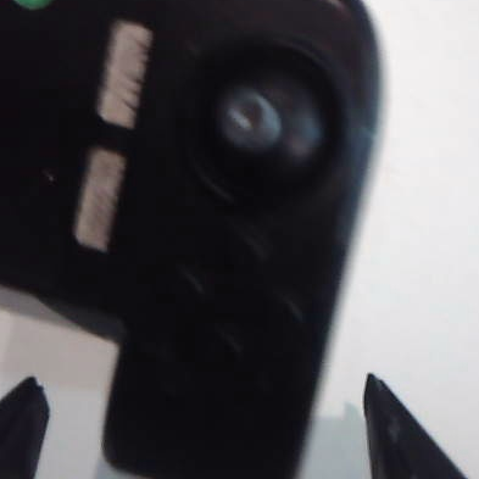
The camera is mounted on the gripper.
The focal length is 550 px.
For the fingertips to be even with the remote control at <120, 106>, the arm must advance 3.5 cm.
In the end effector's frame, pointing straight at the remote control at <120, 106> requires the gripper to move up.
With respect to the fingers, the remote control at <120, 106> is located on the left.
